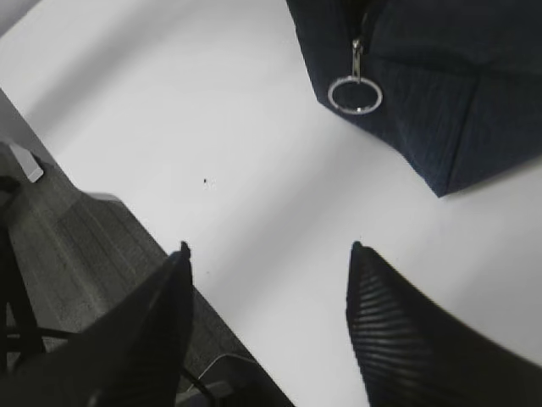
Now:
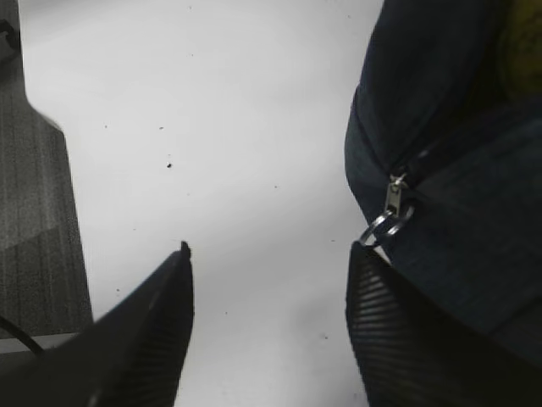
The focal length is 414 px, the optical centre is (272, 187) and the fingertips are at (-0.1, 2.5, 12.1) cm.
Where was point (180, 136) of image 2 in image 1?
[208, 158]
